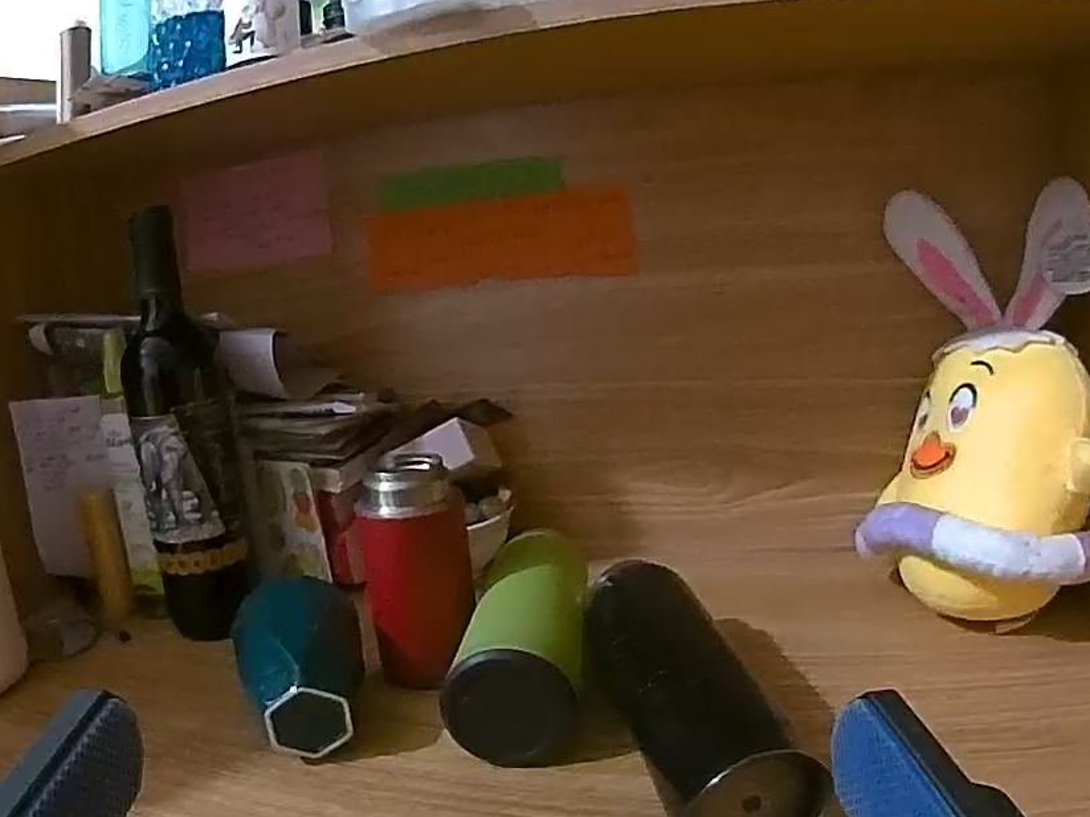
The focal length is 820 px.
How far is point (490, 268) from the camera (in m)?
0.604
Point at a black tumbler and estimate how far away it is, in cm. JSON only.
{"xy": [747, 801], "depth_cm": 28.3}
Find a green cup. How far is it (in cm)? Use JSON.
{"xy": [511, 687], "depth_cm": 36.7}
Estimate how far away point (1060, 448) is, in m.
0.366
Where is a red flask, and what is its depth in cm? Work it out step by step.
Pixel: (408, 519)
Endpoints: (401, 453), (432, 688)
Size in the image = √((432 - 401)² + (688 - 453)²) = 237 px
Physical size ≈ 13.5 cm
Distance from the camera = focal length × physical size / size in the image = 820 × 13.5 / 237 = 46.7 cm
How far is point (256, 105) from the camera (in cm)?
43.3
